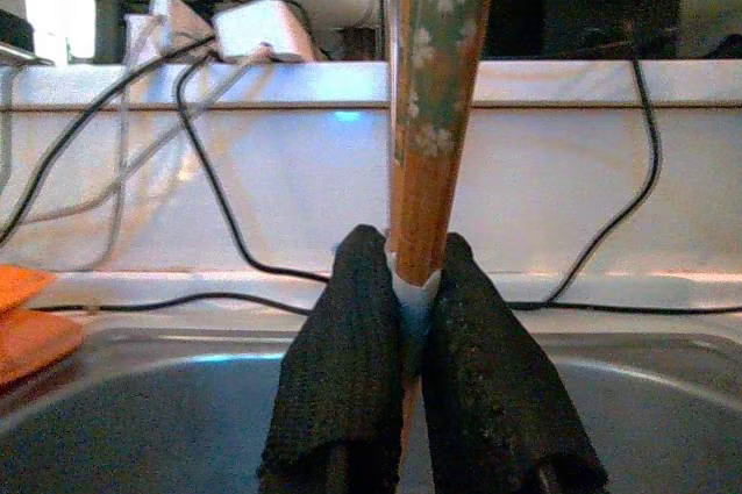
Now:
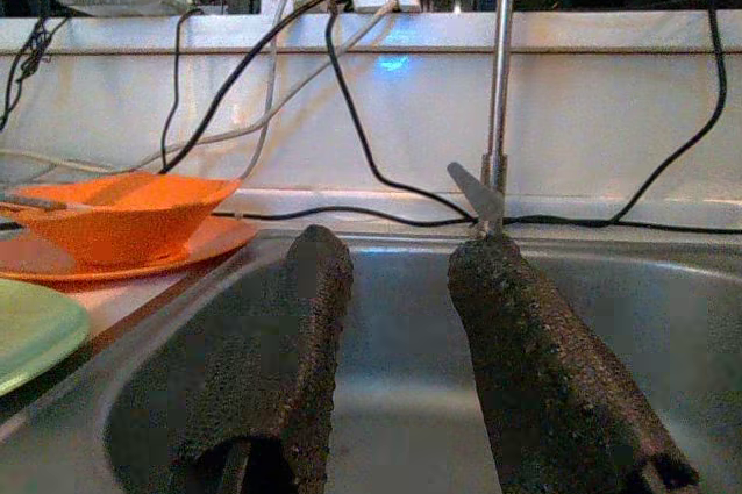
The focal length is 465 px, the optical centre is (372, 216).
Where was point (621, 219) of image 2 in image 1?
[557, 299]
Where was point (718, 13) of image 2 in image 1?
[643, 63]
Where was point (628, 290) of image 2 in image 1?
hidden
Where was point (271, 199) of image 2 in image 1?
[136, 285]
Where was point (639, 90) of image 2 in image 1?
[564, 148]
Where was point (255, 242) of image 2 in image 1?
[83, 352]
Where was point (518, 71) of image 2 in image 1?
hidden
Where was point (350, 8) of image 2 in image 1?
[222, 58]
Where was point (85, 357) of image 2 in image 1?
out of view
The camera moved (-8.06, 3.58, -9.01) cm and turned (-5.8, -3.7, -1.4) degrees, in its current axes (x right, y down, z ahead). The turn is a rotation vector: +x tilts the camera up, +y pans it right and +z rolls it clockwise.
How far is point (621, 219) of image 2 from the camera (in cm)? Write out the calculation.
Match in image 1: (557, 299)
Lens distortion: small
Without the rotation = (557, 299) rotated by (5.8, 3.7, 1.4) degrees = (588, 258)
Disparity in y = 258 − 219 = 39 px
Pixels from centre = 258 − 216 = 42 px
Depth = (focal length × move down − pixels from centre × move ahead) ÷ disparity = (465 × 3.58 − 42 × (-9.01)) ÷ 39 = (1664.7 − (-378.42)) ÷ 39 = 2043.12 ÷ 39 = 52.4 cm
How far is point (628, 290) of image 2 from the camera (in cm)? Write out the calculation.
Match in image 1: hidden, so can't triangulate
Depth ≈ 43.8 cm
